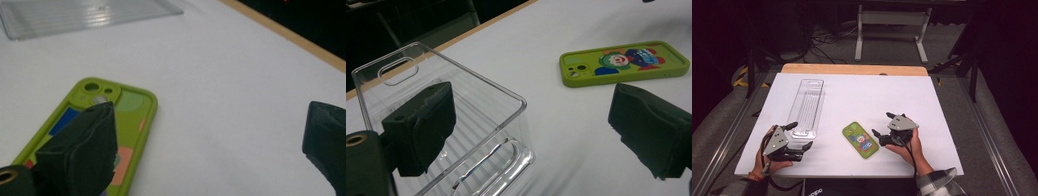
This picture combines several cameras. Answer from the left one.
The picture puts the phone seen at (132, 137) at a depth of 18.5 cm.
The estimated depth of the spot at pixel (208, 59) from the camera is 30.5 cm.
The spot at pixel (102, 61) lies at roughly 26.6 cm from the camera.
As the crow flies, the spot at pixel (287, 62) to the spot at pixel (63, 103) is 29.6 cm.
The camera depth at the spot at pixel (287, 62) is 33.4 cm.
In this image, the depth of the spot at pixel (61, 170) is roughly 6.2 cm.
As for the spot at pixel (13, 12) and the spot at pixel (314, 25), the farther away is the spot at pixel (314, 25).
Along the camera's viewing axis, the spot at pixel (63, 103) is 19.9 cm out.
